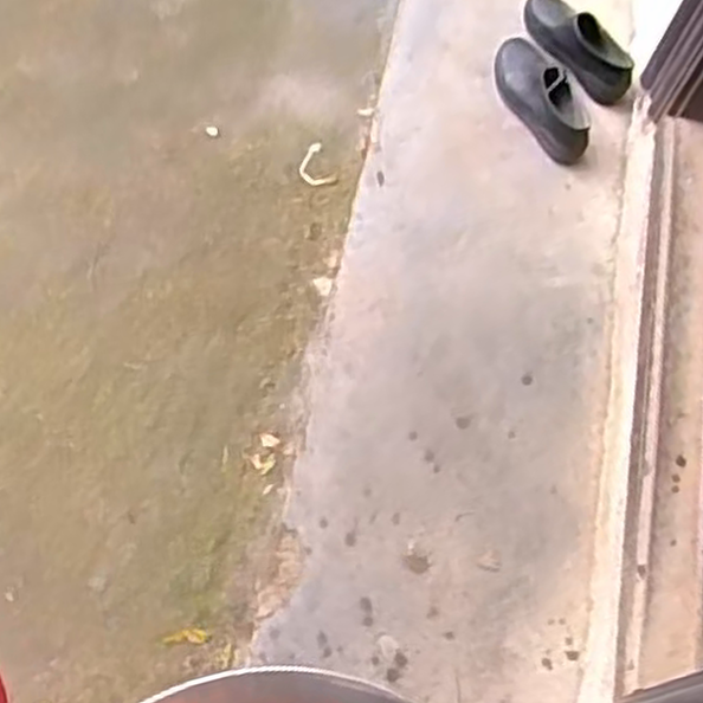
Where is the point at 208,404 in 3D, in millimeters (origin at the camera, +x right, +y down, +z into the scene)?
(-208, 77, 1338)

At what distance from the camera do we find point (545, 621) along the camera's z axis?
1210 millimetres

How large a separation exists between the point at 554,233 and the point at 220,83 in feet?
2.079

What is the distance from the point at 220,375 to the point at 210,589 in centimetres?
31.5

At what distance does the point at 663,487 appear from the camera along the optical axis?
1149 millimetres

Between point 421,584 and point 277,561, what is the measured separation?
0.635ft

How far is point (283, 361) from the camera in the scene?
1380 mm

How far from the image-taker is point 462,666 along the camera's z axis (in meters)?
1.174

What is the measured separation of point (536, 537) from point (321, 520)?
0.297 metres

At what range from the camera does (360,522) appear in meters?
1.235

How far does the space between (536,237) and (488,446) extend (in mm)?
370

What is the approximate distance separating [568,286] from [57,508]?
0.830 metres

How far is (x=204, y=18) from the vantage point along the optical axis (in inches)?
66.64

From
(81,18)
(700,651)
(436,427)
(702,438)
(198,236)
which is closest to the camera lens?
(700,651)

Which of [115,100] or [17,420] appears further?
[115,100]

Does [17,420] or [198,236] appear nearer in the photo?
[17,420]

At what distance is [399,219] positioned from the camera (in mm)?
1467

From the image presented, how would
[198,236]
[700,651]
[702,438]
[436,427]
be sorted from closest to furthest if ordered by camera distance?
[700,651] < [702,438] < [436,427] < [198,236]

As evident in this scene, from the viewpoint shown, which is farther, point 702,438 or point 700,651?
point 702,438

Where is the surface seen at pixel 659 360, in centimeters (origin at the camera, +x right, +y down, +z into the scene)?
(40.1, 1.3, 123.6)

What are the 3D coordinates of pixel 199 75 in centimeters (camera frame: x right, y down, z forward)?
(-26.9, -48.6, 164.8)

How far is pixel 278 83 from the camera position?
1645mm

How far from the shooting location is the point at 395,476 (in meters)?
1.270
